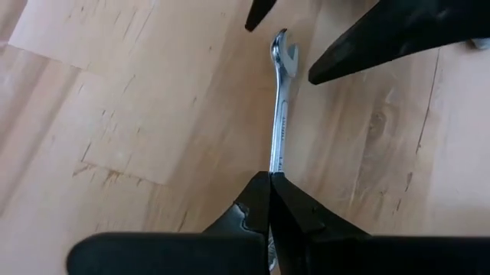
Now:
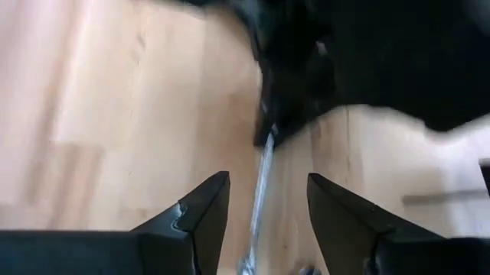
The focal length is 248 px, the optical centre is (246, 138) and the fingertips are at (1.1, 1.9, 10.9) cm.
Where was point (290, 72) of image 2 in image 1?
out of view
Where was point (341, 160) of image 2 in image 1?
[400, 174]
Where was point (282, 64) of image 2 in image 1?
out of view
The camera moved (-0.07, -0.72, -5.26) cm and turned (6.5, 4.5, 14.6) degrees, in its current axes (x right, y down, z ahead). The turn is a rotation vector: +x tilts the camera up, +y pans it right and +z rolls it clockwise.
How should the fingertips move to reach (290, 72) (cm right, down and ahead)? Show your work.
In image 1: out of view, so can't triangulate
Depth ≈ 12.3 cm
Right of the camera = (x - centre x) · depth / focal length = (290 - 246) · 12.3 / 248 = 2.2 cm
Down from the camera = (y - centre y) · depth / focal length = (72 - 138) · 12.3 / 248 = -3.3 cm
From the fingertips = (right, down, depth) - fingertips = (2.2, -3.3, 12.3) - (1.1, 1.9, 10.9) = (1.1, -5.2, 1.4) cm
Between the fingers? no
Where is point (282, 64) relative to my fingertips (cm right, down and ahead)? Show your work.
In image 1: out of view, so can't triangulate
Depth ≈ 11.9 cm
Right of the camera = (x - centre x) · depth / focal length = (282 - 246) · 11.9 / 248 = 1.7 cm
Down from the camera = (y - centre y) · depth / focal length = (64 - 138) · 11.9 / 248 = -3.6 cm
From the fingertips = (right, down, depth) - fingertips = (1.7, -3.6, 11.9) - (1.1, 1.9, 10.9) = (0.6, -5.5, 1.0) cm
Between the fingers? no
